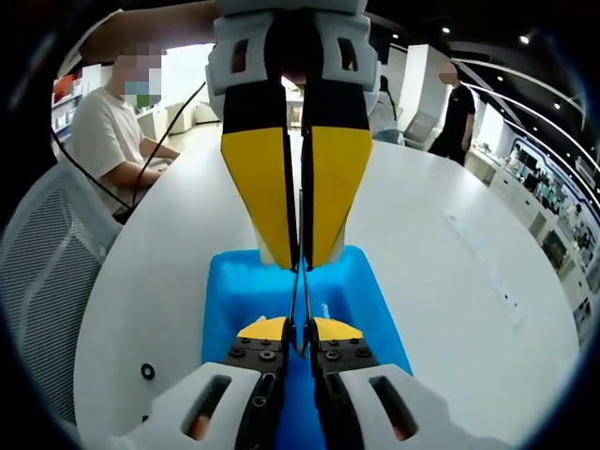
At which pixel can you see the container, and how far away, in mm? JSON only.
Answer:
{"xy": [225, 281], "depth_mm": 145}

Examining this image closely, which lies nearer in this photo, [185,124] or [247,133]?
[247,133]

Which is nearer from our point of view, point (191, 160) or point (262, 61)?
point (262, 61)

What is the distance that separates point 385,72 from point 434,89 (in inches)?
40.35

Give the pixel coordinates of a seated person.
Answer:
(108, 121)

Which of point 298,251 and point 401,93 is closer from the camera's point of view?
point 298,251

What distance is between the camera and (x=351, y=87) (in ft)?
0.191

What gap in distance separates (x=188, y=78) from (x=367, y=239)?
4604 mm

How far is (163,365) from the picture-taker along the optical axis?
0.348 ft

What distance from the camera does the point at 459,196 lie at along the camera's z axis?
41.9 centimetres

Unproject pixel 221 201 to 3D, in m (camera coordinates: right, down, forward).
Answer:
(-0.123, -0.043, 0.282)

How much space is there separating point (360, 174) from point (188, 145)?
3253mm

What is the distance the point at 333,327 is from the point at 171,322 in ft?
0.488

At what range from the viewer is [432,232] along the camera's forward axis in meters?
0.280

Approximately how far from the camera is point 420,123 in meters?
1.570

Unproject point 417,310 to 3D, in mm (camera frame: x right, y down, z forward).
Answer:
(123, 87, 174)

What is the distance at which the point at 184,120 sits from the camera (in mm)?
2929

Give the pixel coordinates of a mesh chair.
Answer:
[48, 281]

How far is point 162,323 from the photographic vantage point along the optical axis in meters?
0.135

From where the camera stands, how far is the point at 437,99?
8.595 ft
